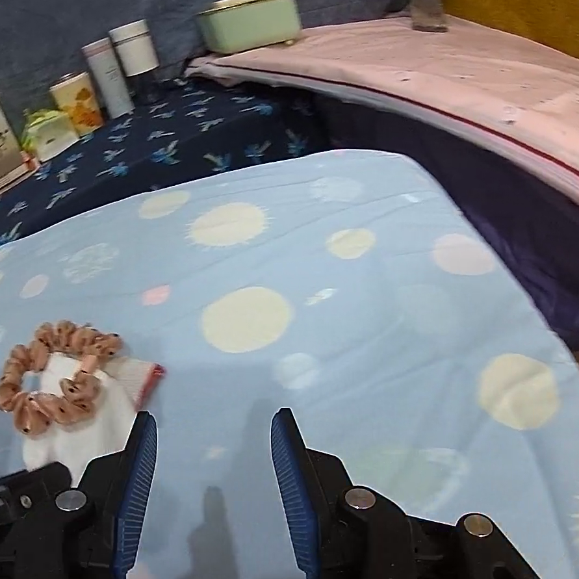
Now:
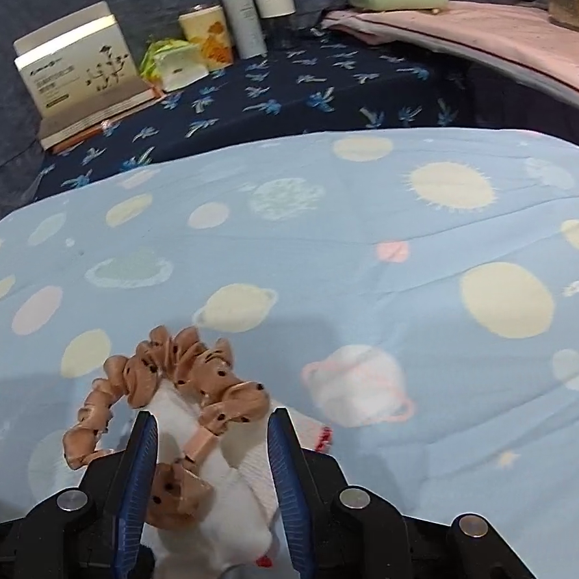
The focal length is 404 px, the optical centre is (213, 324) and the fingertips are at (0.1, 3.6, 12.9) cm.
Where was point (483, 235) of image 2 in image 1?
[241, 264]
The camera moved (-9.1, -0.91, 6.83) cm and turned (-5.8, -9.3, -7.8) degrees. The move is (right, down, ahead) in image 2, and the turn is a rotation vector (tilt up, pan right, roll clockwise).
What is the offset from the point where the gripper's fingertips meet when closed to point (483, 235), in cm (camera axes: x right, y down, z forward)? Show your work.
Match in image 1: (241, 264)
Lens distortion: too large to triangulate
Depth ~ 19.5 cm
Right of the camera ~ 15.9 cm
Down from the camera ~ -5.3 cm
Offset = (right, down, depth) - fingertips = (15.9, -5.3, 19.5) - (0.1, 3.6, 12.9) = (15.8, -8.9, 6.6) cm
Would closing now pinch that exact spot? no
